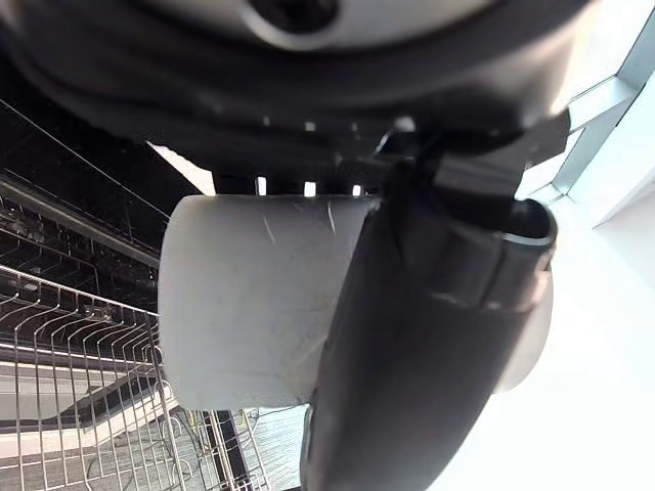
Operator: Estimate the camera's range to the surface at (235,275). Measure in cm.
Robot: It's roughly 8.2 centimetres from the lens.
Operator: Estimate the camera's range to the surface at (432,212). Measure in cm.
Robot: It's roughly 4.9 centimetres from the lens.
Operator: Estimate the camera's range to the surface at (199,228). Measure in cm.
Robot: It's roughly 8.5 centimetres from the lens.
